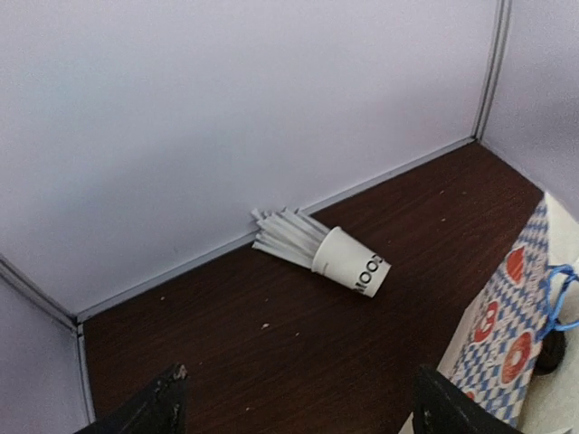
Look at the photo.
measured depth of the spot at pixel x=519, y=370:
16.5 cm
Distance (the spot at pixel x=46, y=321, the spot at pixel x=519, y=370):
73.1 cm
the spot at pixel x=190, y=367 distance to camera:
44.3 cm
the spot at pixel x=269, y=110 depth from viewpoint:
47.8 cm
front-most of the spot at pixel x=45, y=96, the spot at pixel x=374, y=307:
the spot at pixel x=45, y=96
